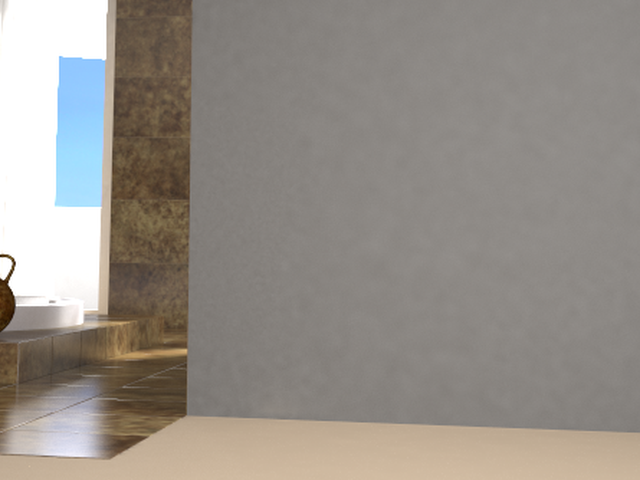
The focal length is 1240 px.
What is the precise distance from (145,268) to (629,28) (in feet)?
14.6

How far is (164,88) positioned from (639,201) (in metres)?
4.43

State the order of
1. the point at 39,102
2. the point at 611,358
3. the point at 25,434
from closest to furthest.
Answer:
the point at 25,434 < the point at 611,358 < the point at 39,102

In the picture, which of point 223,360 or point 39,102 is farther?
point 39,102

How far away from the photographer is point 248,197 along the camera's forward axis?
3.26m

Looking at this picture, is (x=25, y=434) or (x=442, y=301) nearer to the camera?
(x=25, y=434)

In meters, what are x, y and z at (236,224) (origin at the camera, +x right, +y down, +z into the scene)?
(-0.22, -0.04, 3.26)

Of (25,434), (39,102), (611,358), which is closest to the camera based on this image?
(25,434)

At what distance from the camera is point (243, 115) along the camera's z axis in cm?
327

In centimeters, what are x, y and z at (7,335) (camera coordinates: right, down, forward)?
(-106, 32, 429)

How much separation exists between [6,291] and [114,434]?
1415 millimetres

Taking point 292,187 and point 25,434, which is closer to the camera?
point 25,434

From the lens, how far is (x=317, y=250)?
128 inches

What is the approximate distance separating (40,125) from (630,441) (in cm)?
494

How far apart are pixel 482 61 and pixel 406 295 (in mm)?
621

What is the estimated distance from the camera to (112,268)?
7206mm

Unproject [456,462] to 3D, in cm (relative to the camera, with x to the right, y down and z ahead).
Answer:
(26, 43, 264)

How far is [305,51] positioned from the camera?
3252 millimetres

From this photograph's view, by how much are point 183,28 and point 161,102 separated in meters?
0.46

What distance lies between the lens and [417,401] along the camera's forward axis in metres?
3.21

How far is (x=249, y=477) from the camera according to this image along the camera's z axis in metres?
2.39

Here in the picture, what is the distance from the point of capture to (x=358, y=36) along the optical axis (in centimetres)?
324

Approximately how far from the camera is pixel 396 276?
322cm
